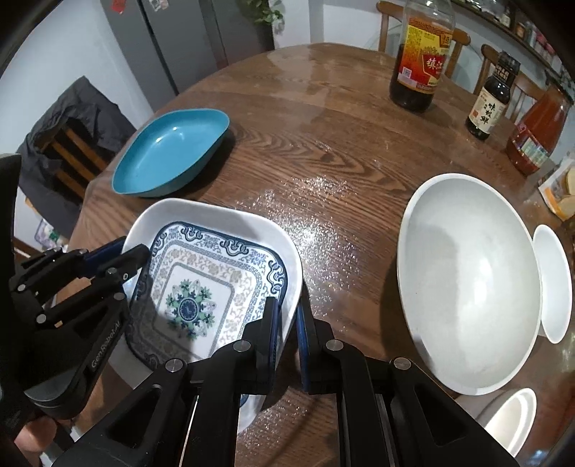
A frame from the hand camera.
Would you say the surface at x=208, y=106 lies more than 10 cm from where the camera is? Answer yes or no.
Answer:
yes
